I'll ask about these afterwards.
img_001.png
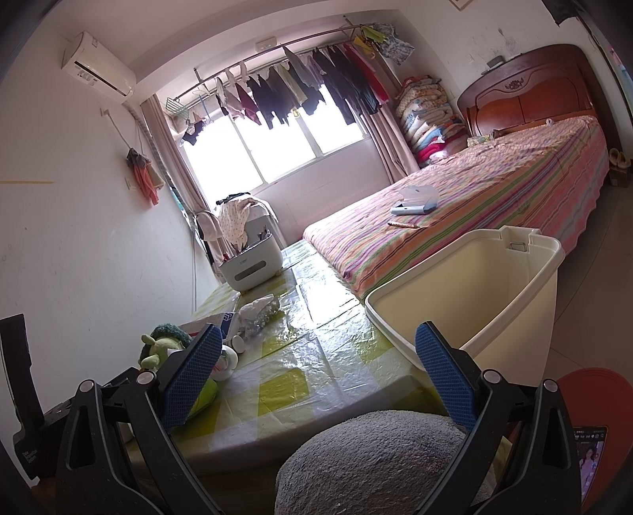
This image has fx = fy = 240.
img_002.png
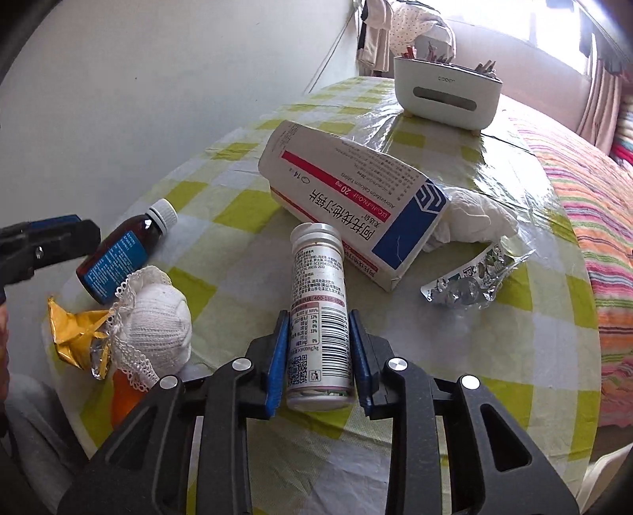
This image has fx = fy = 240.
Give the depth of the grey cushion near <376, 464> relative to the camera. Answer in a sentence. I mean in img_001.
The grey cushion near <376, 464> is at a depth of 0.09 meters.
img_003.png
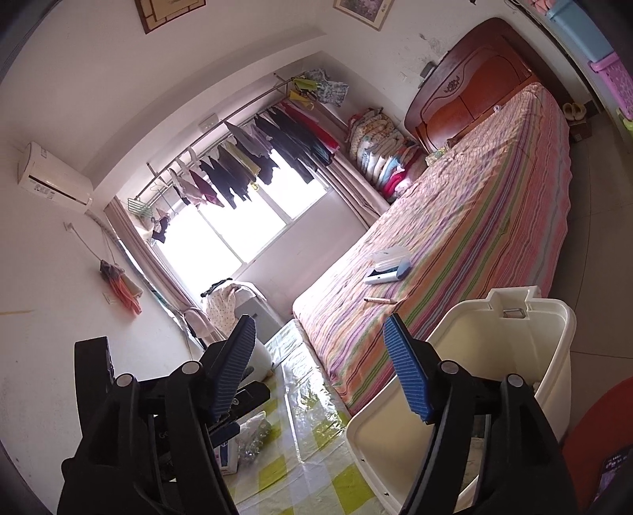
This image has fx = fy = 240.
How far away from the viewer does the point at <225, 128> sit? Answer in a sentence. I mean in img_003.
From where the picture was taken, the point at <225, 128> is about 2.32 meters away.
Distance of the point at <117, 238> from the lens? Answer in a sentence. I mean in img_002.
The range from the camera to the point at <117, 238> is 0.15 meters.
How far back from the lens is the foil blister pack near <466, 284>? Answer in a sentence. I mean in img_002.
The picture puts the foil blister pack near <466, 284> at a depth of 0.13 meters.
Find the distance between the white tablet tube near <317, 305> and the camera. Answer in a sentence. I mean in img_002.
The white tablet tube near <317, 305> is at a depth of 0.10 meters.
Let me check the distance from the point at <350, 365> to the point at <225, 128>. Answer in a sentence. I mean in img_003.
A string stretched from the point at <350, 365> to the point at <225, 128> would measure 2.77 meters.
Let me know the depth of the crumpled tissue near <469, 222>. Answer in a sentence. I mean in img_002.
The z-distance from the camera to the crumpled tissue near <469, 222> is 0.15 meters.
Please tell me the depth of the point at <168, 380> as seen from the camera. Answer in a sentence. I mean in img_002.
The picture puts the point at <168, 380> at a depth of 0.06 meters.
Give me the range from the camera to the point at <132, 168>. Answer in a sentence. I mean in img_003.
The point at <132, 168> is at a depth of 1.62 meters.
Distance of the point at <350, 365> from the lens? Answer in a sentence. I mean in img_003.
The point at <350, 365> is at a depth of 0.39 meters.
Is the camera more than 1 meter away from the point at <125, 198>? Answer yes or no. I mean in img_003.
Yes
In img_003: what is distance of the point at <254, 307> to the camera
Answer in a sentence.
From the lens, the point at <254, 307> is about 2.24 meters away.
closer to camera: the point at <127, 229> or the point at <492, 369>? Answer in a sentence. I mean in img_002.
Of the two, the point at <127, 229> and the point at <492, 369>, the one nearest the camera is the point at <492, 369>.
